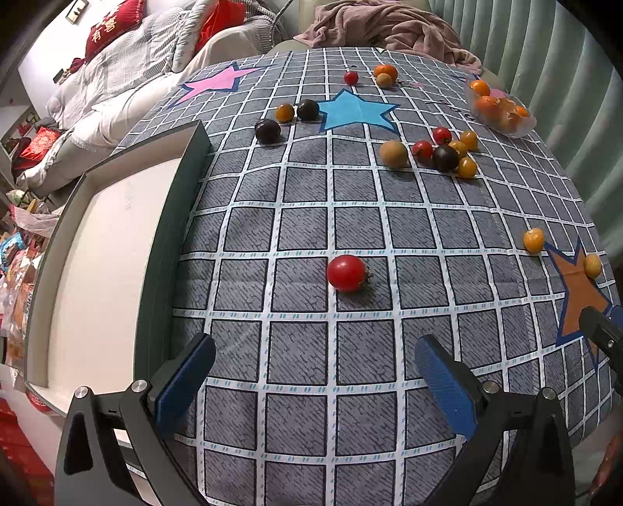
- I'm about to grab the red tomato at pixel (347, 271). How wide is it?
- 2.3 cm.
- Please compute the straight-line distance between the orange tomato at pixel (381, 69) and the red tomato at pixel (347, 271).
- 35.1 cm.
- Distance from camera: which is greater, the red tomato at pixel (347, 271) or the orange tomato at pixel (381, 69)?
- The orange tomato.
